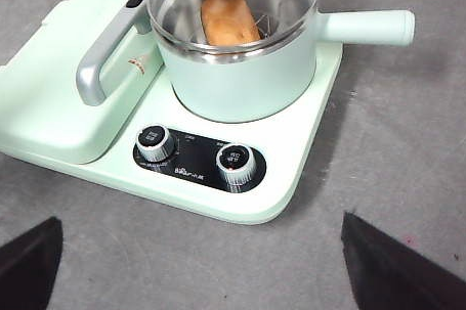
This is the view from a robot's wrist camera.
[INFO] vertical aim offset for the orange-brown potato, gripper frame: 0.3 centimeters up
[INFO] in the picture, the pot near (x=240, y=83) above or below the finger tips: above
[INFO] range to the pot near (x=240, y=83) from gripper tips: 28.9 centimeters
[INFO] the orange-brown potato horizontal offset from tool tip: 2.4 centimeters to the right
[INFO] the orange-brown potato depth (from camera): 41.6 centimeters
